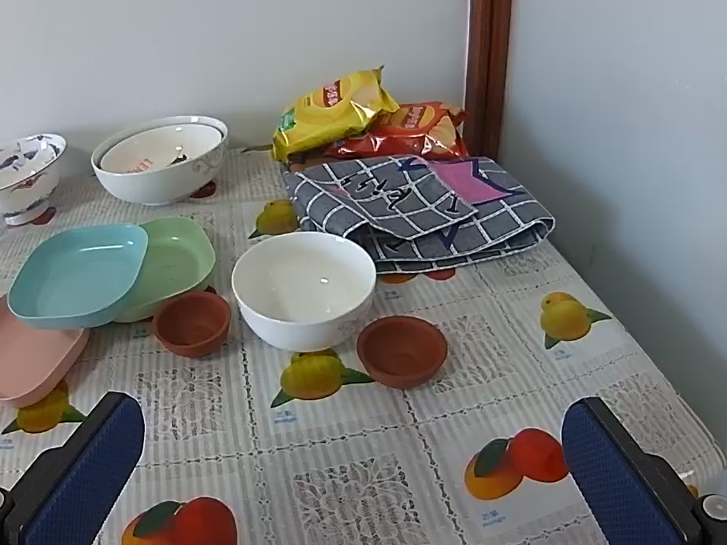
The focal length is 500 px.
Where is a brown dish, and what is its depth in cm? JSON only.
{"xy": [399, 349], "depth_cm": 40.6}
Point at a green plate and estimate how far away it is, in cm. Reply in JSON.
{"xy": [182, 255], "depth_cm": 52.7}
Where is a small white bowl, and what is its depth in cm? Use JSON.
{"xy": [22, 161], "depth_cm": 64.2}
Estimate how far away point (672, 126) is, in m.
0.459
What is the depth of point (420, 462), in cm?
33.3
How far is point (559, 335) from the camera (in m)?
0.430
